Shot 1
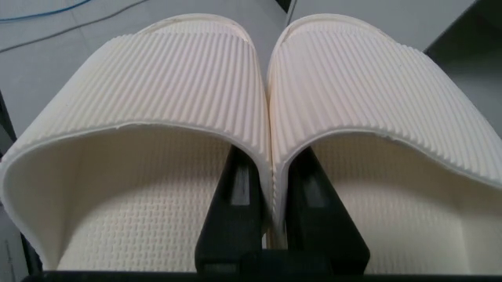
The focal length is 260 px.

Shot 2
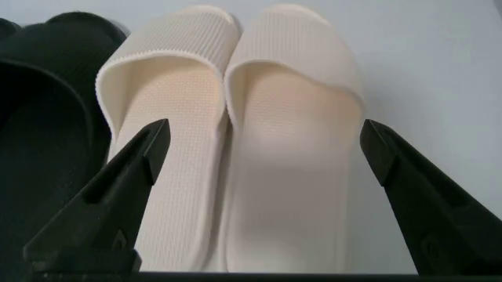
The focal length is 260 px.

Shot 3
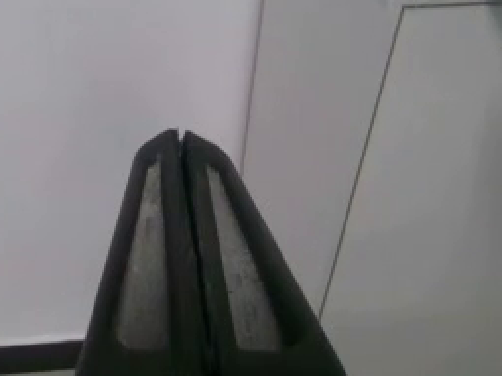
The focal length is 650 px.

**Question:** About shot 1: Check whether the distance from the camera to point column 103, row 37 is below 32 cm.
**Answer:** nope

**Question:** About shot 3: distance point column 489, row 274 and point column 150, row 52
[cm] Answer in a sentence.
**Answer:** The 3D distance between point column 489, row 274 and point column 150, row 52 comes to 35.0 cm.

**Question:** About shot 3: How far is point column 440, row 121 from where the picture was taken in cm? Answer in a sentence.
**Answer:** The distance between the camera and point column 440, row 121 comes out to 43.6 cm.

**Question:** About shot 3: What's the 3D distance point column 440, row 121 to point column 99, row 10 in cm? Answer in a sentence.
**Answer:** The real-world distance between point column 440, row 121 and point column 99, row 10 is approximately 30.6 cm.

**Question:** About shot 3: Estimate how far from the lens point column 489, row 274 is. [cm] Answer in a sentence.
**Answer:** Along the camera's viewing axis, point column 489, row 274 is 56.8 cm out.

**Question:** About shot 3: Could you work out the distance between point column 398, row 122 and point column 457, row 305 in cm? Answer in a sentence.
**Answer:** The segment joining point column 398, row 122 and point column 457, row 305 has a length of 23.1 cm.

